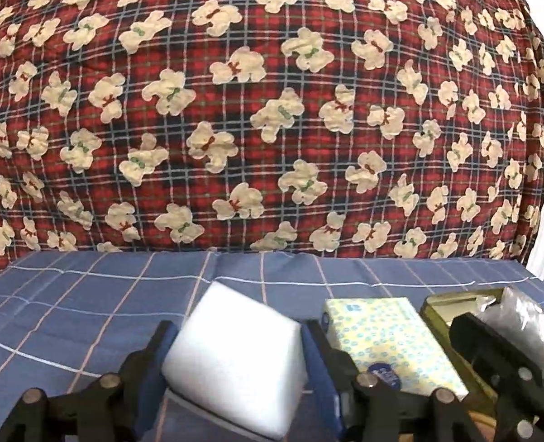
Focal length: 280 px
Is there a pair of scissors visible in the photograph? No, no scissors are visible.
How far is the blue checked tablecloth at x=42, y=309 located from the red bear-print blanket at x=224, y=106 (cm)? 36.3 centimeters
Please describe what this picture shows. A gripper holds a white object above a blue checked cloth, beside a pale patterned pack and a gold-coloured container, with a red plaid fabric bearing cream bear-like figures hanging behind.
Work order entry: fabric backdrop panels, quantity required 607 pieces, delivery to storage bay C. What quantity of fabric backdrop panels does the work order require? 607 pieces
